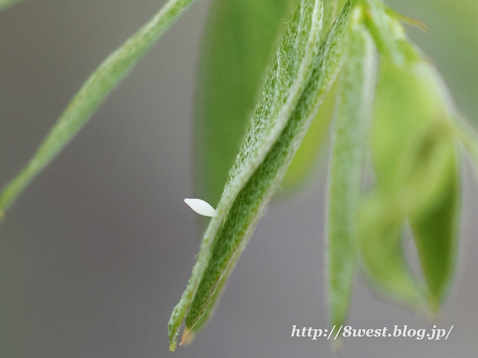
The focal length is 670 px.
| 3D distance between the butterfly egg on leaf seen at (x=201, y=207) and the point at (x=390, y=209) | 12 millimeters |
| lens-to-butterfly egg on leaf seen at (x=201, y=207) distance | 26 millimeters |
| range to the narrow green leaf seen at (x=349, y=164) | 28 millimeters |
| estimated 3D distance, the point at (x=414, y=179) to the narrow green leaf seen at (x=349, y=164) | 6 millimeters |
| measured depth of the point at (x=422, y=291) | 37 millimeters |
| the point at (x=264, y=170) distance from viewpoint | 22 millimeters |
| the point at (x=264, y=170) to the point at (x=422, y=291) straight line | 19 millimeters |
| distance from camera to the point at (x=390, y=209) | 34 millimeters |
